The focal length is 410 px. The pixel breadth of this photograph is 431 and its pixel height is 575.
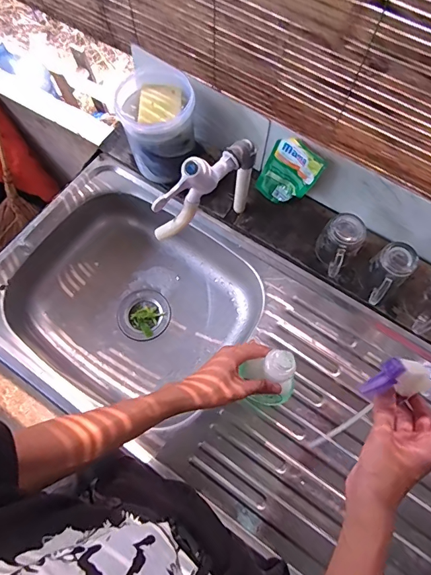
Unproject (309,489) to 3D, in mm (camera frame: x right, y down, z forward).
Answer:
(140, 302, 620)

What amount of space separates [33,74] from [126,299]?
1.273m

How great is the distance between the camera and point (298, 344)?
0.710 m

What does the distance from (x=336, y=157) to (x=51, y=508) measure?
62.2 cm

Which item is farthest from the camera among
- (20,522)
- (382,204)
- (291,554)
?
(382,204)

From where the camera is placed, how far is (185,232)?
2.874ft

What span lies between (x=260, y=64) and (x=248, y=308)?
45.9cm

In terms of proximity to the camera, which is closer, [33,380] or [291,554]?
[291,554]

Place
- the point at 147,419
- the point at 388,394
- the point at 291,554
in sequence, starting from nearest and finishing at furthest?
the point at 388,394, the point at 147,419, the point at 291,554

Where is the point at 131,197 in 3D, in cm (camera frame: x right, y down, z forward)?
(-17.4, -18.6, 82.6)

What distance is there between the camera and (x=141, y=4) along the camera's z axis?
2.561 ft

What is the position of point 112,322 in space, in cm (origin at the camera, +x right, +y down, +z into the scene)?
(-21.7, 7.3, 85.4)

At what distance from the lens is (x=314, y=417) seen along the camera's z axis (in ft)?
2.147

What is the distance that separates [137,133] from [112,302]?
36.2cm

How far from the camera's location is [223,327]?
2.710 ft

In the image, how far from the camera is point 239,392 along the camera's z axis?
0.546 meters

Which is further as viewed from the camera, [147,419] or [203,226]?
[203,226]

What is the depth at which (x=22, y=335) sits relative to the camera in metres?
0.818

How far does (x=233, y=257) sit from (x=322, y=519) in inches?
19.23

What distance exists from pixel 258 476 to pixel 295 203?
19.08 inches

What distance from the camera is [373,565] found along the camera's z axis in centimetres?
38.0

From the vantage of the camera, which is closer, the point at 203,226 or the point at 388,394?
the point at 388,394

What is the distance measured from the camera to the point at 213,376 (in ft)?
1.797
